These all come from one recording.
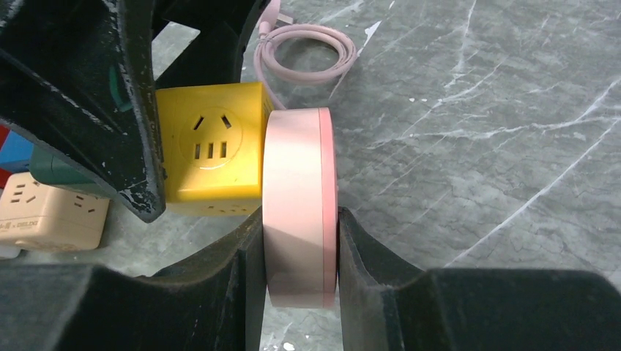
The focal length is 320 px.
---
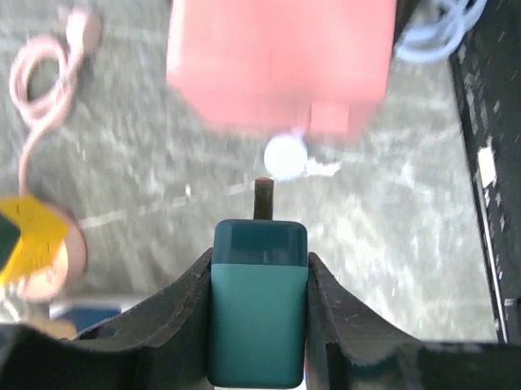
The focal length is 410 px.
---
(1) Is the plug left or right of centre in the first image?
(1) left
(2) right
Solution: 1
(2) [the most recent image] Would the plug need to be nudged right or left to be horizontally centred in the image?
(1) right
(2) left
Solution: 1
